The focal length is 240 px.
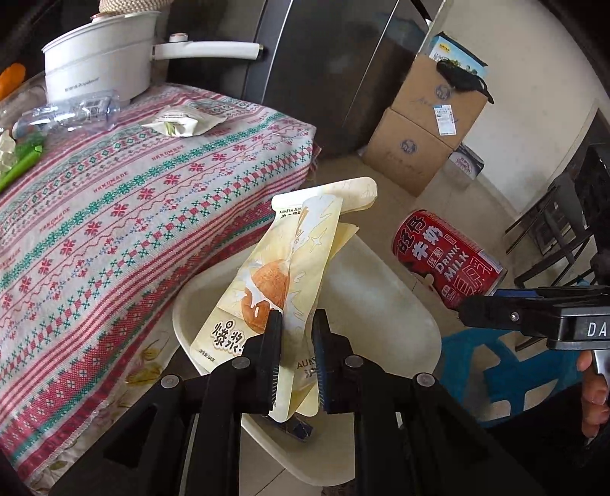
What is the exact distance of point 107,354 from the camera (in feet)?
0.33

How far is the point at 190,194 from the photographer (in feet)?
0.57

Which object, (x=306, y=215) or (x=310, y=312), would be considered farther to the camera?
(x=306, y=215)

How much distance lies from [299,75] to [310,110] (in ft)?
0.45

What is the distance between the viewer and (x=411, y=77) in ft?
2.06

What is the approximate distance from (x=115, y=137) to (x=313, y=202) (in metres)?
0.27

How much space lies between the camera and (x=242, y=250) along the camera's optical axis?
222mm

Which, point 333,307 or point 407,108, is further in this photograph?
point 407,108

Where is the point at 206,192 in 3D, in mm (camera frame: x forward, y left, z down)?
(177, 76, -53)

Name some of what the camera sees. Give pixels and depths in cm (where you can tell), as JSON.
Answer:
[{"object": "patterned cloth", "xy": [114, 214], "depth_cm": 14.5}, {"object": "white pot", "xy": [99, 57]}, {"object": "small packet", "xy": [179, 122], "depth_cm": 21.6}, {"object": "white plastic bin", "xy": [400, 305], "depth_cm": 27.6}, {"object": "cream snack wrapper", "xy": [278, 275], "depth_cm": 13.3}, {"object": "clear plastic bottle", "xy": [69, 115]}]

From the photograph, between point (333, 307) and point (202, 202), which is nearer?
point (202, 202)

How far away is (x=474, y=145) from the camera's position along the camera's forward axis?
161.2cm

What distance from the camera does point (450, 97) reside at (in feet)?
1.96

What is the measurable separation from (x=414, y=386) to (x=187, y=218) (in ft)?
0.56

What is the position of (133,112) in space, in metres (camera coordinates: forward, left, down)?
(0.241, 0.256, -0.225)

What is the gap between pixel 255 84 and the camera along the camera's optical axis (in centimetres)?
38.5

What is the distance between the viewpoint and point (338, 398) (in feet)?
0.21

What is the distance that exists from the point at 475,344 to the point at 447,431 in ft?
1.73
